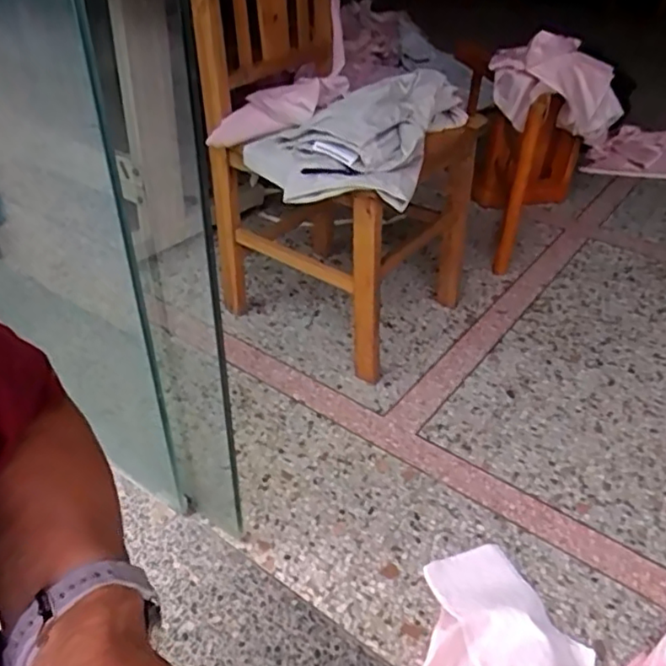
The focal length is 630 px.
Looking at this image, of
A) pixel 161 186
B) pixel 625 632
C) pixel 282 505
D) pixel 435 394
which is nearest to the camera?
pixel 625 632

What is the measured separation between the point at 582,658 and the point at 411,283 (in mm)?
834

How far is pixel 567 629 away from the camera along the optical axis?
841mm

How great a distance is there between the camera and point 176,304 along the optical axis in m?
1.325

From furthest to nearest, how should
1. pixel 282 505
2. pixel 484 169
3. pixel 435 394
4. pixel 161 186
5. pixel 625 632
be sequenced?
pixel 484 169 > pixel 161 186 > pixel 435 394 > pixel 282 505 > pixel 625 632

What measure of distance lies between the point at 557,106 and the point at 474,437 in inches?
32.91

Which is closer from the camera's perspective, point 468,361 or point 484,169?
point 468,361

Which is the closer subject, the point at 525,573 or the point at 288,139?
the point at 525,573

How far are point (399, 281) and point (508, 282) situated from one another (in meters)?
0.251

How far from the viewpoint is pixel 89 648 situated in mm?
240

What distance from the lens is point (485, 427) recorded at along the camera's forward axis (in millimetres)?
1109

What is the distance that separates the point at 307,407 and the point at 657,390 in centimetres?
65.9

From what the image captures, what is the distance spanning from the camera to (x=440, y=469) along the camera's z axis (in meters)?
1.043

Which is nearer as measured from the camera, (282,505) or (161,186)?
(282,505)

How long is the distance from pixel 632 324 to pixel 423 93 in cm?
66.0

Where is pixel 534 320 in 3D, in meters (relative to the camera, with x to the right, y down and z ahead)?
(0.426, -0.026, 1.325)

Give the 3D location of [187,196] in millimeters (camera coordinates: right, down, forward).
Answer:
(-348, -328, 1502)

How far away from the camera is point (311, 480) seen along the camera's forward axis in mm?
1021

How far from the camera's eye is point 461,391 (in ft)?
3.860

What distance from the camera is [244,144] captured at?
1047 mm

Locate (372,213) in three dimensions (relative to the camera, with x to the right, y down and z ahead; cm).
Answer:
(6.2, -18.9, 99.3)

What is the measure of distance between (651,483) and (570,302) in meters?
0.468

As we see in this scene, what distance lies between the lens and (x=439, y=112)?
43.96 inches
